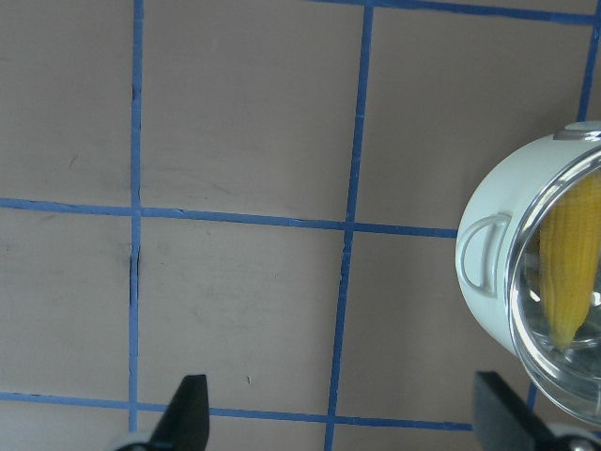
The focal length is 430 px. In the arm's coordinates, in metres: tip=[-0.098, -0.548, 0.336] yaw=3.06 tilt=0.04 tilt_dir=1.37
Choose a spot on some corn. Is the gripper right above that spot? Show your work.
Corn: pixel (568, 272)
Where the gripper would land: (315, 234)
Offset right in the picture ≈ 0.236 m
Offset up in the picture ≈ -0.024 m
Picture right, in the arm's axes = (cos(yaw), sin(yaw)) = (cos(3.06), sin(3.06)) = (-0.997, 0.082)
Picture up, in the arm's axes = (-sin(yaw), cos(yaw)) = (-0.082, -0.997)
Move = offset right * picture right + offset up * picture up = 0.236 * (-0.997, 0.082) + (-0.024) * (-0.082, -0.997) = (-0.233, 0.043) m
Goal = tip + move = (-0.098, -0.548) + (-0.233, 0.043) = (-0.331, -0.505) m
Distance to move = sqrt((-0.233)^2 + 0.043^2) = 0.237 m
Lined up (within 0.02 m)? 0.237 >= 0.02, so no
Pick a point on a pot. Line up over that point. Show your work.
Pot: pixel (488, 245)
Where the gripper would land: (315, 234)
Offset right in the picture ≈ 0.150 m
Offset up in the picture ≈ 0.006 m (measured parallel to the ground, though from here the point appears below the landing spot)
Picture right, in the arm's axes = (cos(yaw), sin(yaw)) = (cos(3.06), sin(3.06)) = (-0.997, 0.082)
Picture up, in the arm's axes = (-sin(yaw), cos(yaw)) = (-0.082, -0.997)
Move = offset right * picture right + offset up * picture up = 0.150 * (-0.997, 0.082) + 0.006 * (-0.082, -0.997) = (-0.150, 0.006) m
Goal = tip + move = (-0.098, -0.548) + (-0.150, 0.006) = (-0.248, -0.542) m
Distance to move = sqrt((-0.150)^2 + 0.006^2) = 0.150 m
Lined up to begin with (within 0.02 m)? 0.150 >= 0.02, so no
